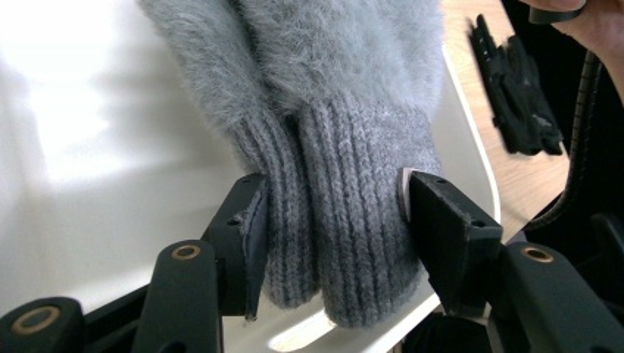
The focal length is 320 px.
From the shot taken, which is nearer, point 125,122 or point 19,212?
point 19,212

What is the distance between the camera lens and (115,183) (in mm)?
157

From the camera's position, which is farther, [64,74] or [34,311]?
[64,74]

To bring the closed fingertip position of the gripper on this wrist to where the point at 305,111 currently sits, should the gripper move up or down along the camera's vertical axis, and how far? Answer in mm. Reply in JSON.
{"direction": "up", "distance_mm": 26}

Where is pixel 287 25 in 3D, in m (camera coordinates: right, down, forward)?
(-0.007, -0.043, 0.091)

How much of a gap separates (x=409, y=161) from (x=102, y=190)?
0.468 ft

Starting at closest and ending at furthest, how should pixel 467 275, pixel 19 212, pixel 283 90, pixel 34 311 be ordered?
1. pixel 34 311
2. pixel 467 275
3. pixel 283 90
4. pixel 19 212

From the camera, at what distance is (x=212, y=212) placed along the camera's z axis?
18.0 cm

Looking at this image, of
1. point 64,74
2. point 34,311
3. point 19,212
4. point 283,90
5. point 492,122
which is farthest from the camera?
point 492,122

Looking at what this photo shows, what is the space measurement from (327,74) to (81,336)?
0.080 metres

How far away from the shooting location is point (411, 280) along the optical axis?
0.093m

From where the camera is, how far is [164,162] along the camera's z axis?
0.172 m

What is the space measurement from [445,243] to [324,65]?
5.7 cm

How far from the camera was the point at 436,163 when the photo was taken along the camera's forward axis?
0.109 meters

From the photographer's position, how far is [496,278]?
68mm

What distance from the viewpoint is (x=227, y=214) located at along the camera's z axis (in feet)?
0.249

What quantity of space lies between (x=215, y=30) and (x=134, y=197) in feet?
0.343

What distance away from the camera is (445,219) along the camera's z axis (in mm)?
78

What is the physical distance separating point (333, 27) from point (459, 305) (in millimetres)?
80

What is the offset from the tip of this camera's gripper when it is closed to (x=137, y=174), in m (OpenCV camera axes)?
(-0.099, -0.009, 0.050)

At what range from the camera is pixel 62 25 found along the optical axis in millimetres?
161

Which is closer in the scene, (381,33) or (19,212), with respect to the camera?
(381,33)

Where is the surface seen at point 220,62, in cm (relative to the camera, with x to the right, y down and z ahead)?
(-2.7, -3.4, 9.4)

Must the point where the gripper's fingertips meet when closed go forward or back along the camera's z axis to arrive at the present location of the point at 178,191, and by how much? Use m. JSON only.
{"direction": "forward", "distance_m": 0.059}

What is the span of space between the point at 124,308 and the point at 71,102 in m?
0.138

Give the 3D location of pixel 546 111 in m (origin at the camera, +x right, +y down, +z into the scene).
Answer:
(0.399, -0.112, 0.540)

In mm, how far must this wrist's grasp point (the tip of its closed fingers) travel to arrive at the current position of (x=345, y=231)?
27
